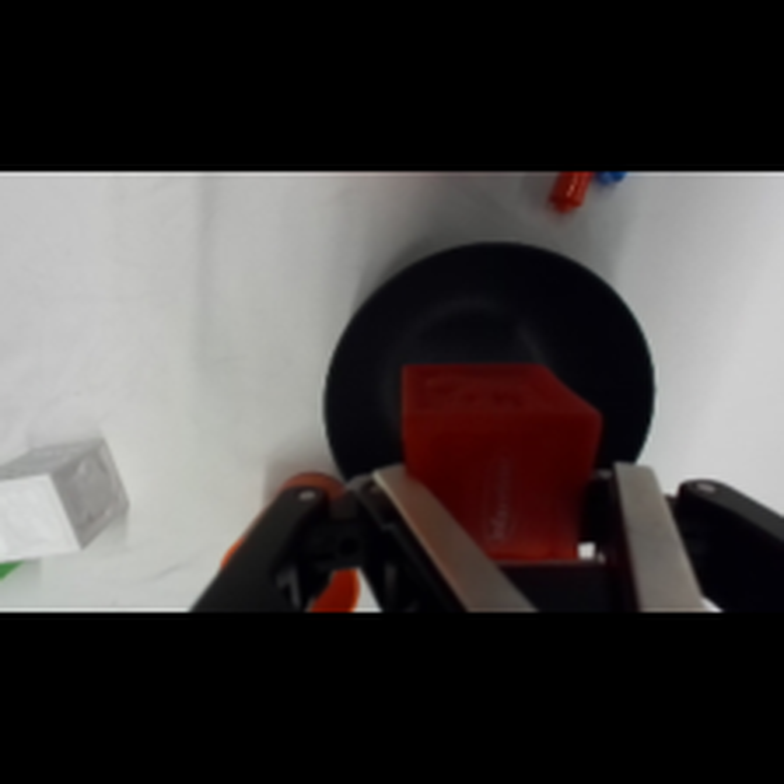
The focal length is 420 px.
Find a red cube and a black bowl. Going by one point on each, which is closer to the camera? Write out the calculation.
Red cube: at (495, 460), depth ≈ 11.5 cm
Black bowl: at (358, 376), depth ≈ 25.2 cm
Compare the depths: 11.5 < 25.2
Answer: red cube
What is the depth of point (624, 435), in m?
0.24
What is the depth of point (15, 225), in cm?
25.9
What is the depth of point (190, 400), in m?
0.29
